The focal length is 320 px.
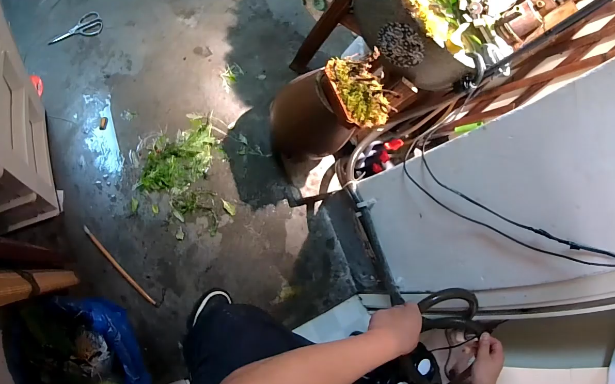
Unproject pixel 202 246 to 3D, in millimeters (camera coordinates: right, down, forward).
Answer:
(-255, 138, 741)

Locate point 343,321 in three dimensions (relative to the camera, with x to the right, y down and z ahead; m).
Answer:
(0.099, 0.385, 0.883)

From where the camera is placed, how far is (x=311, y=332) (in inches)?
31.80

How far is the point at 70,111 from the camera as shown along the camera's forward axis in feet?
2.104

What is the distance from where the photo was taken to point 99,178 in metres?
0.659

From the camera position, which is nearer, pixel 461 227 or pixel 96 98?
pixel 461 227

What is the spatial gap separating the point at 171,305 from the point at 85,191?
34.1 cm

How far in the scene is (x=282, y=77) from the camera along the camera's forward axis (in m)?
0.949

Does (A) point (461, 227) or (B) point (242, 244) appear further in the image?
(B) point (242, 244)

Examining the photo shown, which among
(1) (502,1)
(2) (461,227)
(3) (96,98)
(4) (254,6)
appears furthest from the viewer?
(4) (254,6)

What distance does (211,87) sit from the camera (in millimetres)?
837

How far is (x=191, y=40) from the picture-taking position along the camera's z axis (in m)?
0.840

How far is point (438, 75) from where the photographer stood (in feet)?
2.030

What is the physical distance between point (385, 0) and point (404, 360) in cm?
71.1

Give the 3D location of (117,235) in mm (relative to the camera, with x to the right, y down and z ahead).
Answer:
(-447, 114, 652)

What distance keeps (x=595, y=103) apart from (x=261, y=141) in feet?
2.517

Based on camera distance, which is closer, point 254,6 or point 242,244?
point 242,244

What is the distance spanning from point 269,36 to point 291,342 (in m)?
0.922

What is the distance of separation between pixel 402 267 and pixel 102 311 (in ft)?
2.034

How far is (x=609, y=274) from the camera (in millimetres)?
308

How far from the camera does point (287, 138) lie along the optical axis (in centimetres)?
75.6

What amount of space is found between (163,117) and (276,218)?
0.402m

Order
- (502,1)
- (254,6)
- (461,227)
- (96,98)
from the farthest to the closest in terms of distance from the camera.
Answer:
(254,6) > (96,98) > (502,1) > (461,227)
